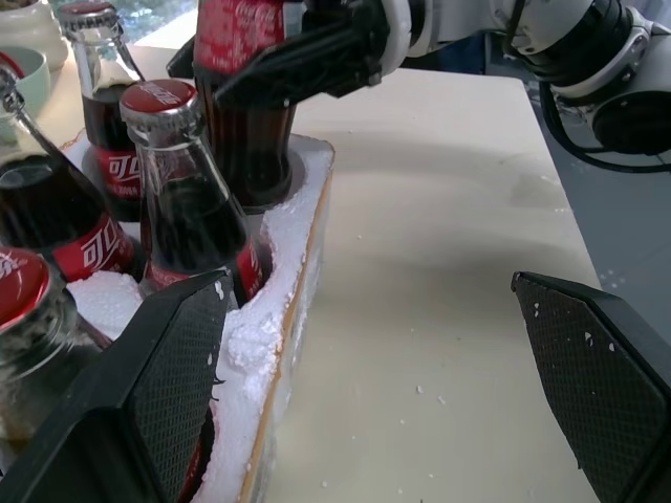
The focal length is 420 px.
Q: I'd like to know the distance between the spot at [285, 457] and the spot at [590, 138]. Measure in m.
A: 0.320 metres.
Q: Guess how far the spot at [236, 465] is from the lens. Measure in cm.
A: 11.9 centimetres.
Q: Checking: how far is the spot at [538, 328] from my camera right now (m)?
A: 0.089 metres.
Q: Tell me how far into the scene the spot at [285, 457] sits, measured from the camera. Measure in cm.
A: 21.5 centimetres.
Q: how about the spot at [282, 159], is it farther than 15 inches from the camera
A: No.
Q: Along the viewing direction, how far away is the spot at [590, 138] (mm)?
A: 323 millimetres.
